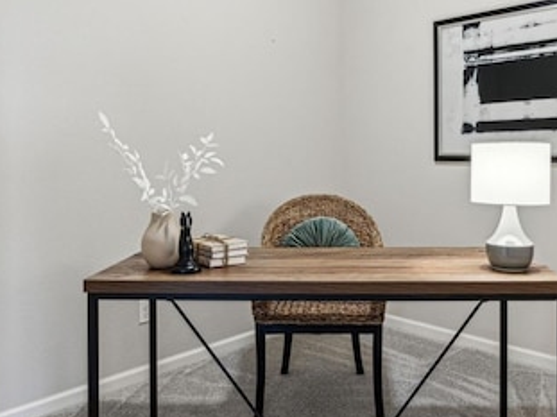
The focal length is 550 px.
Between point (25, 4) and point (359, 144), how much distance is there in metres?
2.12

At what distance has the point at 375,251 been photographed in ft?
7.15

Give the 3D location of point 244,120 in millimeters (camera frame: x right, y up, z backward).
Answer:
(-189, 518, -3187)

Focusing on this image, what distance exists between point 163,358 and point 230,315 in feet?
1.51

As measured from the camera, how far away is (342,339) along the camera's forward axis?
3.33 metres

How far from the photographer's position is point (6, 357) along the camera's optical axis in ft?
7.70

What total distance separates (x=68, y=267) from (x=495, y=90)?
2324 mm

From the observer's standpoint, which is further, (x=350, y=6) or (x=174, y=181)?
(x=350, y=6)

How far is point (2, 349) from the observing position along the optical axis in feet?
7.67

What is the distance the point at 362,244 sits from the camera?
280 cm

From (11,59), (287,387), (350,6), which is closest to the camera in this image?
(11,59)

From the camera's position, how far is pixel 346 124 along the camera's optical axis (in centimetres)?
370

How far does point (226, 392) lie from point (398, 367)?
2.93 feet

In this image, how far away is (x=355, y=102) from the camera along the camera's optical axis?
11.9ft

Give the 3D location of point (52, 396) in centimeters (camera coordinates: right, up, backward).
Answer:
(-95, -79, -249)

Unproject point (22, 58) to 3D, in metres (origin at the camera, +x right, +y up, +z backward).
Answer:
(-1.04, 0.62, -2.28)

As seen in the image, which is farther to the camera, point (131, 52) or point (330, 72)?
point (330, 72)

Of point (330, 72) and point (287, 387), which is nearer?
point (287, 387)

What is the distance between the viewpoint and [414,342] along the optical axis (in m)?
3.25

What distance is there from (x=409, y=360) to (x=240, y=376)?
0.90 metres

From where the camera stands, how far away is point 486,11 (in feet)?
9.46

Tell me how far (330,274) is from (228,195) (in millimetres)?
1463

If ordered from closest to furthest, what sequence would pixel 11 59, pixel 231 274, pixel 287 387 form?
pixel 231 274 < pixel 11 59 < pixel 287 387
